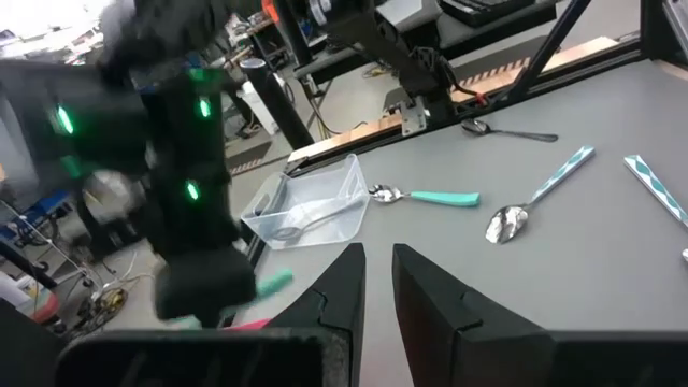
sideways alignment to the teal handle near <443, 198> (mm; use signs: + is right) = 131
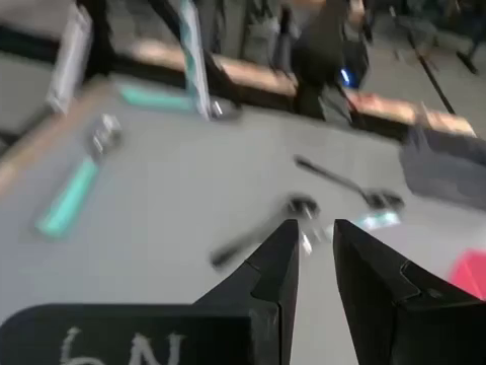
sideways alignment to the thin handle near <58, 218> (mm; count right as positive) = -250
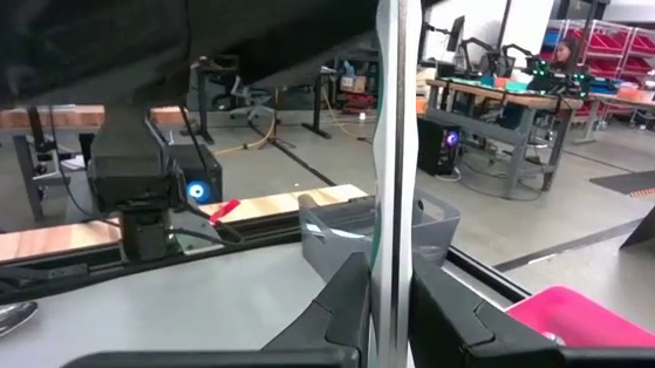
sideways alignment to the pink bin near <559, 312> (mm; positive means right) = 198
